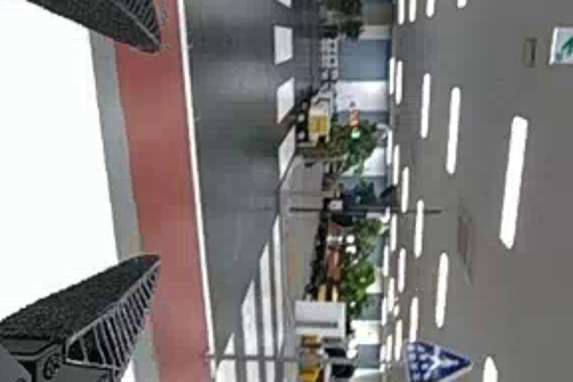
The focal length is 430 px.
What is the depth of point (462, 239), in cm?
585.9
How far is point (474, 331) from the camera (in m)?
5.305
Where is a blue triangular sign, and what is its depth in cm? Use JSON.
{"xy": [438, 367], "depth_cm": 313.8}
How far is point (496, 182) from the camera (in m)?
4.629
